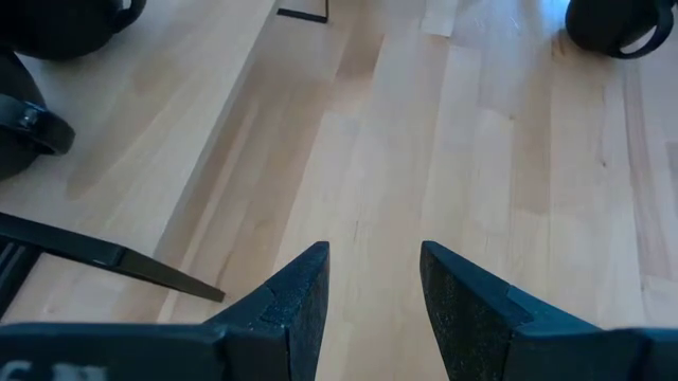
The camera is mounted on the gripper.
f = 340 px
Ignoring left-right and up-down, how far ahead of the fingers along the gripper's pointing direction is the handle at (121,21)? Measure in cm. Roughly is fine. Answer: 19 cm
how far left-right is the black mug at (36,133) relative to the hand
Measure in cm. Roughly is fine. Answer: Left by 18 cm
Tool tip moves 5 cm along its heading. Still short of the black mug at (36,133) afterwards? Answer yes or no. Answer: Yes
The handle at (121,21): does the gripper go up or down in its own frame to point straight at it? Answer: Up
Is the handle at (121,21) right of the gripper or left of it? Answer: Left
